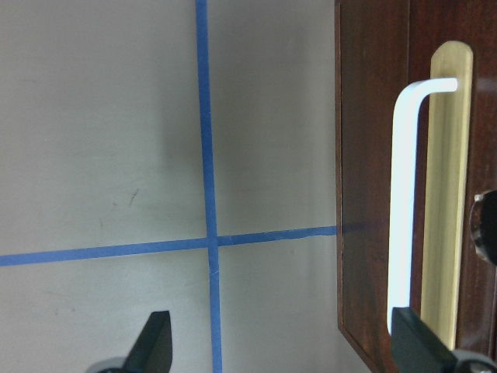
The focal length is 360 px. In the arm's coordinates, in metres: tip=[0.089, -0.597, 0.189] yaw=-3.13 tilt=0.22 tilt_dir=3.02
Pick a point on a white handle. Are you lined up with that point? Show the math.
White handle: pixel (404, 131)
Spot straight below the gripper: (220, 219)
Gap right in the image: about 0.085 m
Gap up in the image: about 0.080 m
Image right, in the arm's axes = (cos(yaw), sin(yaw)) = (cos(-3.13), sin(-3.13)) = (-1.000, -0.012)
Image up, in the arm's axes = (-sin(yaw), cos(yaw)) = (0.012, -1.000)
Move = gap right * image right + gap up * image up = 0.085 * (-1.000, -0.012) + 0.080 * (0.012, -1.000) = (-0.084, -0.081) m
Goal = tip + move = (0.089, -0.597) + (-0.084, -0.081) = (0.005, -0.678) m
Distance to move = sqrt((-0.084)^2 + (-0.081)^2) = 0.117 m
Lined up (within 0.02 m)? 0.117 >= 0.02, so no
